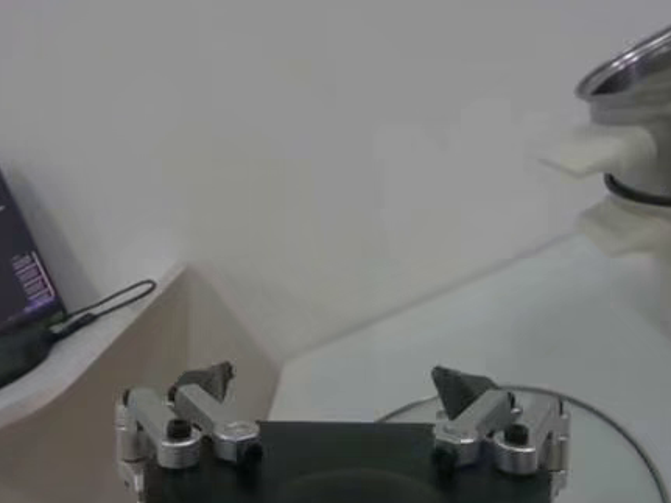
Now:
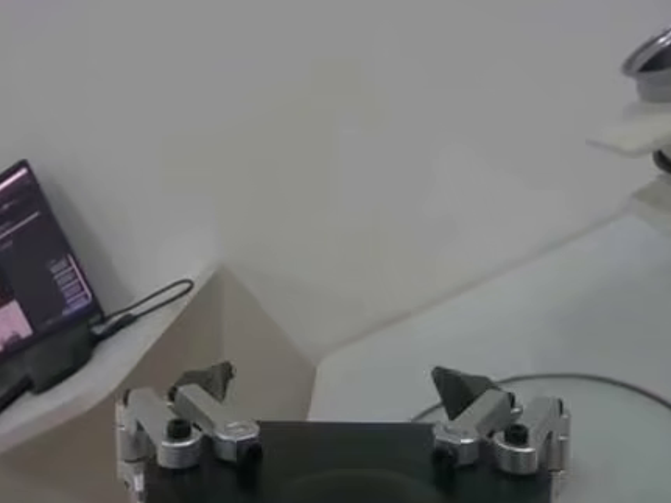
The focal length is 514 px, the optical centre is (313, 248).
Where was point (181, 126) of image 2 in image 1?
[151, 126]
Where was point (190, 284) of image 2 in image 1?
[153, 284]
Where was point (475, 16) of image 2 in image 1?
[446, 29]
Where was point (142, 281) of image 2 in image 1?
[106, 279]
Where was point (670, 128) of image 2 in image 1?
[611, 151]
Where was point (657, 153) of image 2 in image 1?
[607, 175]
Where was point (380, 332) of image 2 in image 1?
[345, 338]
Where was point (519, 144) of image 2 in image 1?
[485, 157]
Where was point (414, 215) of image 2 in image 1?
[382, 223]
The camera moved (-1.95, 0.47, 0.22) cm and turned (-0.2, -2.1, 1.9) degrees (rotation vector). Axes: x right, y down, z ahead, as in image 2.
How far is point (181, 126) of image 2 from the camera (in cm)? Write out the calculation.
In image 1: (151, 126)
Lens distortion: small
With the camera's turn undone = (151, 126) rotated by (0.2, 2.1, -1.9) degrees = (167, 131)
Disparity in x = 167 - 181 = -14 px
Pixels from centre = 167 - 313 = -146 px
Depth = (focal length × move right - pixels from centre × move ahead) / disparity = (514 × (-1.95) - (-146) × 0.22) / (-14) = (-1002.3 - (-32.12)) / (-14) = -970.18 / (-14) = 69.3 cm
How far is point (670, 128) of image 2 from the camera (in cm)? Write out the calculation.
In image 1: (611, 151)
Lens distortion: small
With the camera's turn undone = (611, 151) rotated by (0.2, 2.1, -1.9) degrees = (633, 137)
Disparity in x = 633 - 670 = -37 px
Pixels from centre = 633 - 313 = 320 px
Depth = (focal length × move right - pixels from centre × move ahead) / disparity = (514 × (-1.95) - 320 × 0.22) / (-37) = (-1002.3 - 70.4) / (-37) = -1072.7 / (-37) = 29.0 cm
